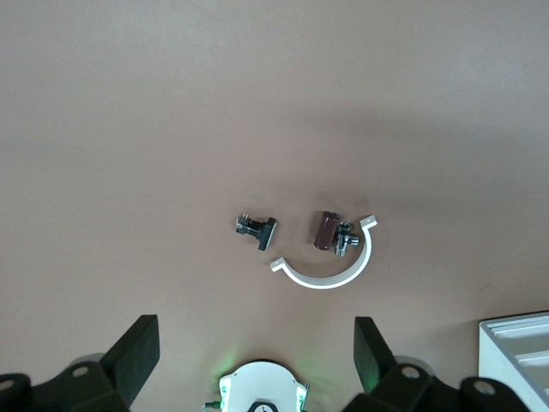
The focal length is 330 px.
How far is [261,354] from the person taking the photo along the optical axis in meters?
0.691

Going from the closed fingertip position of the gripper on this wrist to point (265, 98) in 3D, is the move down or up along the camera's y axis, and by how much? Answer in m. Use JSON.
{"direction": "up", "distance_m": 0.229}

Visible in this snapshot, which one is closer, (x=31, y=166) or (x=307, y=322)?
(x=31, y=166)

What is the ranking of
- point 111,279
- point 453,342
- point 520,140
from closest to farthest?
point 520,140, point 111,279, point 453,342

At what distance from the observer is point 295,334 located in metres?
0.670

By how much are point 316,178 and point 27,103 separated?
1.515 feet

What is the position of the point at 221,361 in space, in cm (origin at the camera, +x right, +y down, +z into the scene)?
(-11.8, 32.2, 70.1)

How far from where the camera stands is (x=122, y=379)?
118 mm

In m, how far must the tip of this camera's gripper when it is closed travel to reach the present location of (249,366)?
0.587

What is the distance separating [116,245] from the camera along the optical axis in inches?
23.46

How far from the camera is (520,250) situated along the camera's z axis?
23.23 inches

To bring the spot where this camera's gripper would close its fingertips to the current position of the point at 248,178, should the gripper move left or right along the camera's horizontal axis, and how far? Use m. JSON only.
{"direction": "left", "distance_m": 0.037}

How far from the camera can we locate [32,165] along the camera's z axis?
1.774ft

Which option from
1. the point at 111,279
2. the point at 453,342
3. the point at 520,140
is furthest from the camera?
the point at 453,342

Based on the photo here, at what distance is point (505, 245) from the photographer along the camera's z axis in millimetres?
586

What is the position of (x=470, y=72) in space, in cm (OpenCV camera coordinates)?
(28.0, -19.9, 47.8)

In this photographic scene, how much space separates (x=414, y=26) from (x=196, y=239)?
0.472m

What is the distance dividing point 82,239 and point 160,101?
29.1cm

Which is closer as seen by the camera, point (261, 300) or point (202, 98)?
point (202, 98)

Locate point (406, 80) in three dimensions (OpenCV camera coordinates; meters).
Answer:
(0.188, -0.189, 0.483)

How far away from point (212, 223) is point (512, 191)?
1.662 ft

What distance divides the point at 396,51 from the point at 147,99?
37.2cm

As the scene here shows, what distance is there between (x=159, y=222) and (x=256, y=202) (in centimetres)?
17.3

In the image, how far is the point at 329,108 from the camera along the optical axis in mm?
500

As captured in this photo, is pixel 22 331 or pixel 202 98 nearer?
pixel 202 98

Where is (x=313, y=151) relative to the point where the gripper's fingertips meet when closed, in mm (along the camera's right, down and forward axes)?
(68, -154, 362)

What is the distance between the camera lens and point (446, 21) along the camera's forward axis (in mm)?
453
